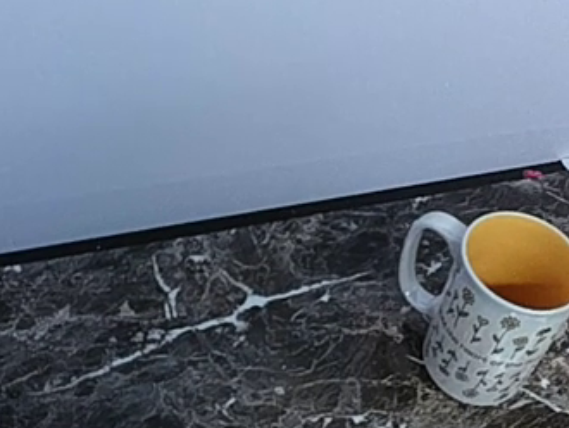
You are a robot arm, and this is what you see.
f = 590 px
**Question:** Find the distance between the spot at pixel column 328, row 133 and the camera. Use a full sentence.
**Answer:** From the lens, the spot at pixel column 328, row 133 is about 54.4 cm away.

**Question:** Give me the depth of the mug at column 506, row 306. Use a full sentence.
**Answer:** The mug at column 506, row 306 has a depth from the camera of 33.5 cm.

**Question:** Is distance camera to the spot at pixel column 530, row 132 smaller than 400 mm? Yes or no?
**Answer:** no

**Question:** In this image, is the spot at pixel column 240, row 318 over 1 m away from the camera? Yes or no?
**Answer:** no

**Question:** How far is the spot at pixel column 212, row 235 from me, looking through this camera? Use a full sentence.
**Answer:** The estimated depth of the spot at pixel column 212, row 235 from the camera is 53.1 cm.

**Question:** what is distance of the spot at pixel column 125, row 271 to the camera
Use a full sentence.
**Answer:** Along the camera's viewing axis, the spot at pixel column 125, row 271 is 49.4 cm out.

